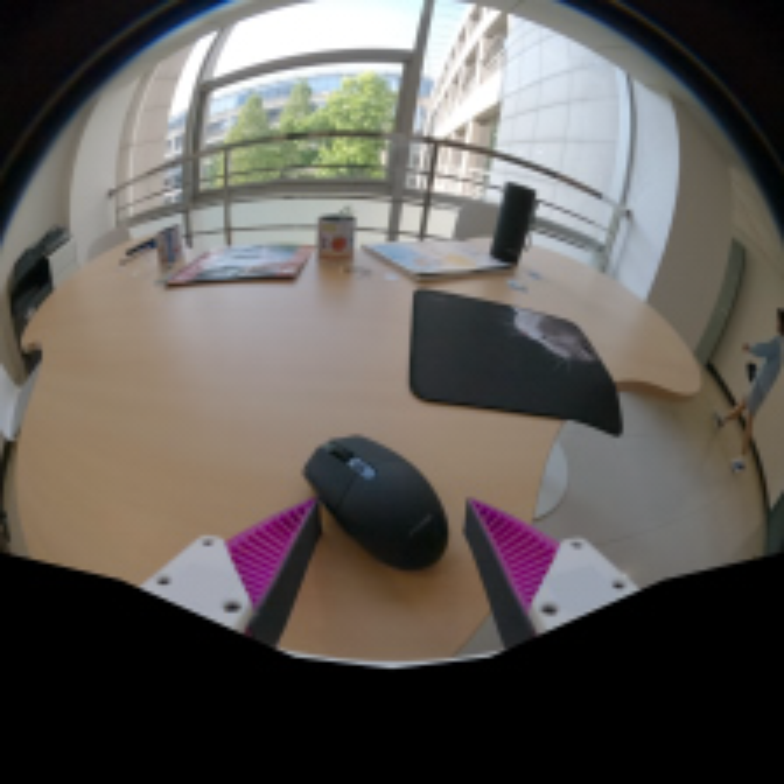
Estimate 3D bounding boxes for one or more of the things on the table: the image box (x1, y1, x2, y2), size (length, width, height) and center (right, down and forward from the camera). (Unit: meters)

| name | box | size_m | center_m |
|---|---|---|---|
| black computer mouse | [304, 438, 448, 570] | [0.105, 0.056, 0.040] | [-0.010, 0.070, 0.186] |

